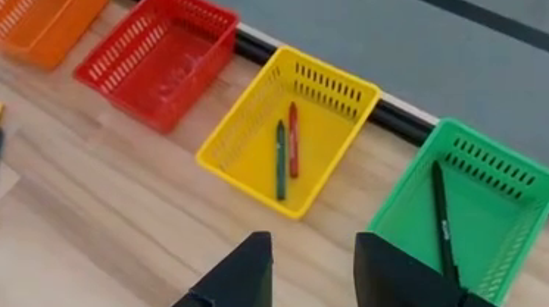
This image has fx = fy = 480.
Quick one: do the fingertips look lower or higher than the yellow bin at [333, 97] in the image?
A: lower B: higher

A

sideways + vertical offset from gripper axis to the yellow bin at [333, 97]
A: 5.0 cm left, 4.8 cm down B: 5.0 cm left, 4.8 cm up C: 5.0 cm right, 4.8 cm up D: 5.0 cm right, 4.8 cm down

D

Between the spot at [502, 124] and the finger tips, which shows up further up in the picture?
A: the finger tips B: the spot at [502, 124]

B

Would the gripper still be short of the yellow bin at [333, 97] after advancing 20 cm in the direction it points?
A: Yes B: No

A

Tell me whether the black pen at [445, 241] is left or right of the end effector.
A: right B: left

A

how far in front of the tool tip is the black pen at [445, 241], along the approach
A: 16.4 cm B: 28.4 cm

B

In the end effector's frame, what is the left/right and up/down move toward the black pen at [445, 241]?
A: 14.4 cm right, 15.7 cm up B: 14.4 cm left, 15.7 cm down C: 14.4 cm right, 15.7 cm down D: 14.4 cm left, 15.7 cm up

C

